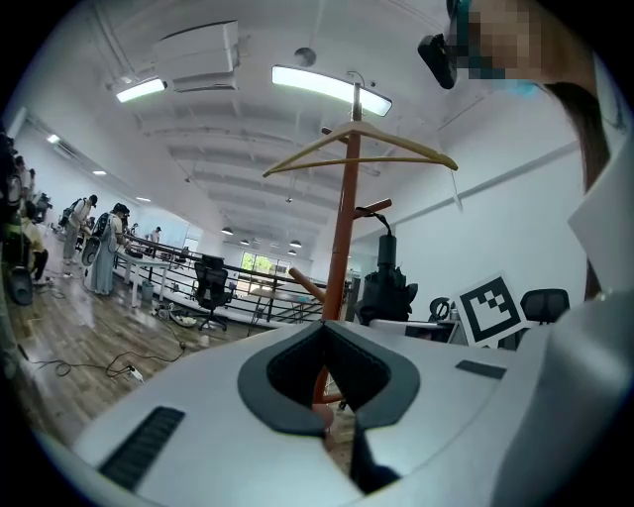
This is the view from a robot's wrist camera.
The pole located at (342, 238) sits 0.28 meters from the camera.
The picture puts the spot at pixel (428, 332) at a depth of 0.14 meters.
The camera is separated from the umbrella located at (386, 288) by 0.22 meters.
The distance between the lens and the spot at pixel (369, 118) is 1.72 meters.
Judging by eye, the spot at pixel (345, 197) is 0.30 meters from the camera.
